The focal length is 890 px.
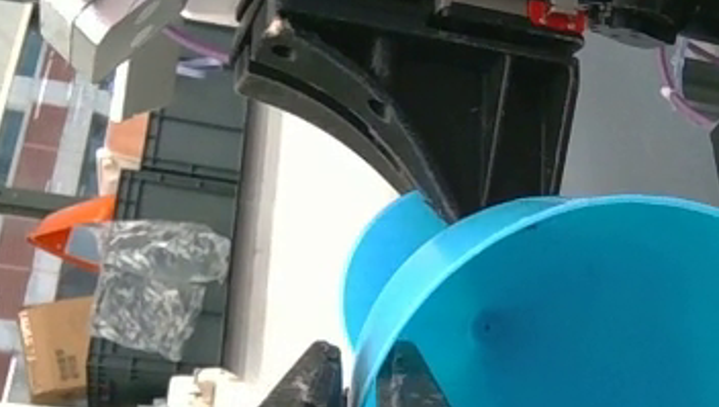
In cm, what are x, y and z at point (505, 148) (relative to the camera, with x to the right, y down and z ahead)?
(4.7, -1.7, 28.0)

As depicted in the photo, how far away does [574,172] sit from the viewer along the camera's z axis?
79.5cm

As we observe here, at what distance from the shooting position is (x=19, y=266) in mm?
2954

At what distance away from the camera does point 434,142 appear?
0.272m

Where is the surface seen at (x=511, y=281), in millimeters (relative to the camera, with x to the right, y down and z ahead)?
(31, 16, 176)

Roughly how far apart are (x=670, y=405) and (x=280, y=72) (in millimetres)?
165

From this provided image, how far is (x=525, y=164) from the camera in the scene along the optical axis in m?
0.283

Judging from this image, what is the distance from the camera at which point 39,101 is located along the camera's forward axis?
3207 mm

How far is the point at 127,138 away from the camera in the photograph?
2.706m

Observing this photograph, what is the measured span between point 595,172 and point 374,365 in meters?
0.660

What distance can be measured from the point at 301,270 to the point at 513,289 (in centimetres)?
232.1

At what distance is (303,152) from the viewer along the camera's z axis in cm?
264.8

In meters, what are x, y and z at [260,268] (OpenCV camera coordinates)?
(-0.273, 0.186, 2.490)

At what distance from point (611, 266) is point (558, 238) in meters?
0.011

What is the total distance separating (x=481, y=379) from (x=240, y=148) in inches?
100.91

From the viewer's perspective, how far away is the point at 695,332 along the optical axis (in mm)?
160

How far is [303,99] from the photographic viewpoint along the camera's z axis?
288 mm
